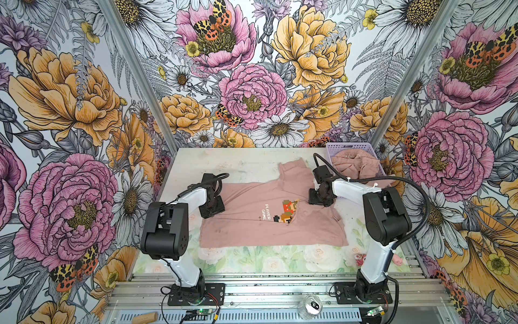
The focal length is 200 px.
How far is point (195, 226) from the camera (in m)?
0.923
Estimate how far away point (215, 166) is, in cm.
116.0
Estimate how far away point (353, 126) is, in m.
1.158
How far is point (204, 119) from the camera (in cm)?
111.5
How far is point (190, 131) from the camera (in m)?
1.177
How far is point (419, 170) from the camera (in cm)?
89.2
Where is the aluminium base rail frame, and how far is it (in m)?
(413, 292), 0.774 m
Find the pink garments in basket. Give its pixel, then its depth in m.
(353, 163), 1.074 m
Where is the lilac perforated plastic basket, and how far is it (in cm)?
(332, 147), 118.0 cm
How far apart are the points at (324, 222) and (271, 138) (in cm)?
56.4
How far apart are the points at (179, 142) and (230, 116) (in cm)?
38.3
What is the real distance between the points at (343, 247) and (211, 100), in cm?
92.1
